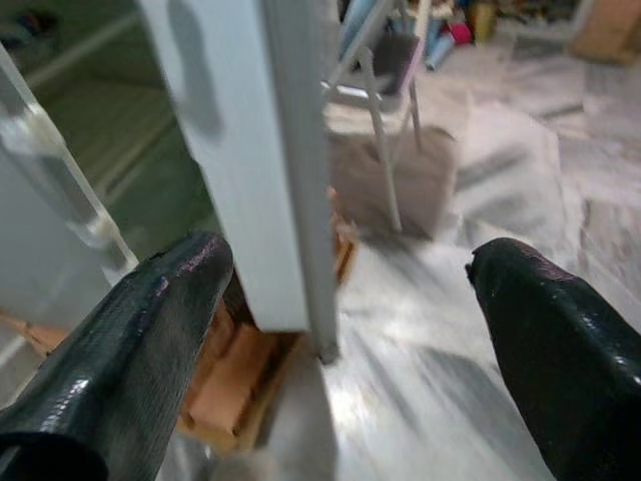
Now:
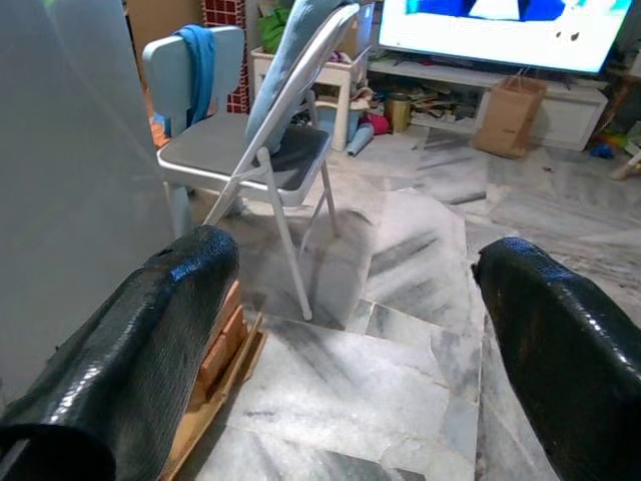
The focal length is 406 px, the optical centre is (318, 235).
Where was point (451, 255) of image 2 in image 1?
[542, 170]
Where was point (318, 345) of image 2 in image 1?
[409, 254]
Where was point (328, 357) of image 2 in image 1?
[418, 265]
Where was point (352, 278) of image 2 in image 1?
[438, 192]
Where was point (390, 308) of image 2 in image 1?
[478, 221]
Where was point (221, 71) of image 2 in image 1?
out of view
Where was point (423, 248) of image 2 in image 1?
[511, 163]
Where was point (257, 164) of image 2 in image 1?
[358, 67]
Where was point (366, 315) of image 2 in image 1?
[454, 227]
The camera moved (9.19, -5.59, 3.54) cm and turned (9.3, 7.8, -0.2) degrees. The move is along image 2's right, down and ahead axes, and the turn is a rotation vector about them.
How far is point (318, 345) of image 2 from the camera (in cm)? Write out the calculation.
Match in image 1: (409, 254)
Lens distortion: small
Corrected for the turn = (409, 254) rotated by (-9.3, -7.8, 0.2) degrees = (353, 320)
Disparity in x = 353 - 318 = 35 px
Pixels from centre = 353 - 318 = 35 px
Depth = (focal length * move right - pixels from centre * move ahead) / disparity = (406 * 9.19 - 35 * 3.54) / 35 = (3731.14 - 123.9) / 35 = 3607.24 / 35 = 103.1 cm
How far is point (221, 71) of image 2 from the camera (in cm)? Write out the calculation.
Match in image 1: out of view, so can't triangulate
Depth: about 115.0 cm
